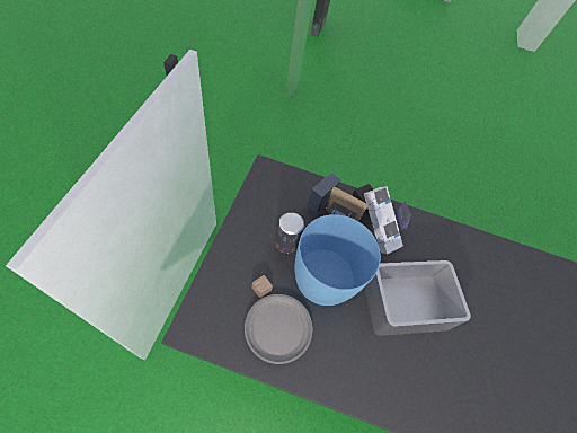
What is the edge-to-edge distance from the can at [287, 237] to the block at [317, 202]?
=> 10.8cm
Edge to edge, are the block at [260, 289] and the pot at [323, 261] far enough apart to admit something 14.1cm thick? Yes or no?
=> no
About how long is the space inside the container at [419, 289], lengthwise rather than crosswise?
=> 19.7cm
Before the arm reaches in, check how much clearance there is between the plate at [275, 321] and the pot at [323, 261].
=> 2.3cm
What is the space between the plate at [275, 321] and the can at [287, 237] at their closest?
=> 12.5cm
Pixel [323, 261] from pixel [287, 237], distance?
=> 15.0cm
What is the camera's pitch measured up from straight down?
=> 32 degrees
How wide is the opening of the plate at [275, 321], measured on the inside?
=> 15.9cm
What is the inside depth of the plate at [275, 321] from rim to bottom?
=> 1.5cm
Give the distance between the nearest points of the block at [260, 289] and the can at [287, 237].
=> 9.6cm
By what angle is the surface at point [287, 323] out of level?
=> 0 degrees
